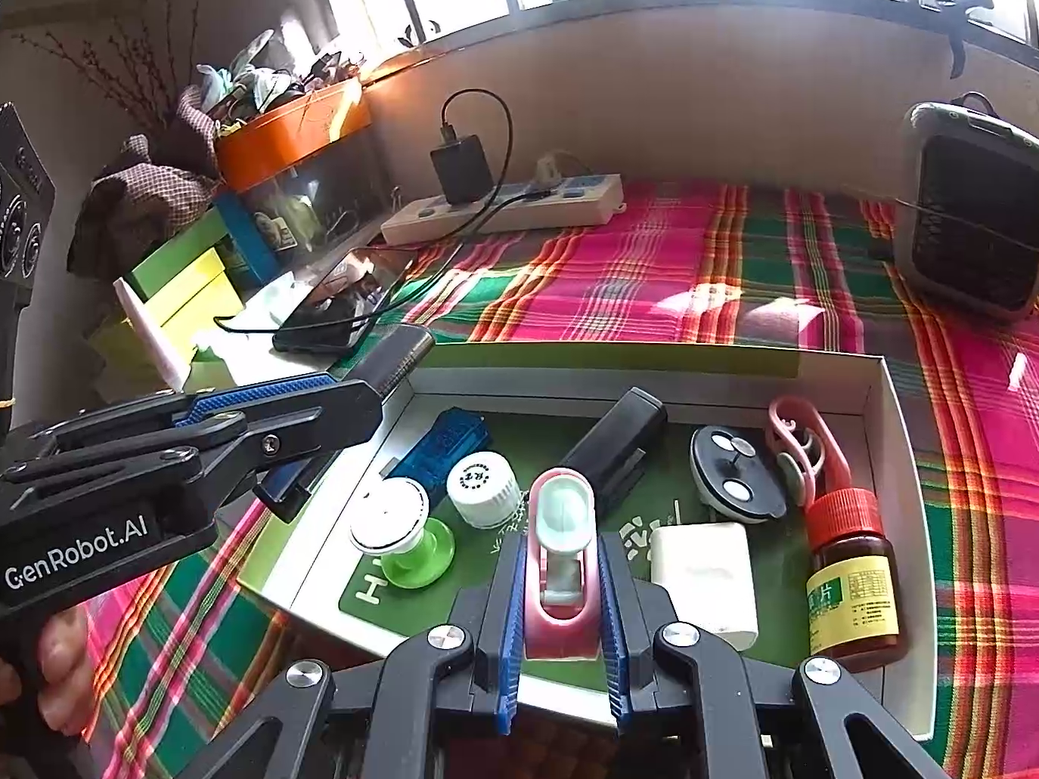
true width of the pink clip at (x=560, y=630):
18 millimeters
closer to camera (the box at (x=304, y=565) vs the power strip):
The box
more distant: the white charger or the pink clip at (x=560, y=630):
The white charger
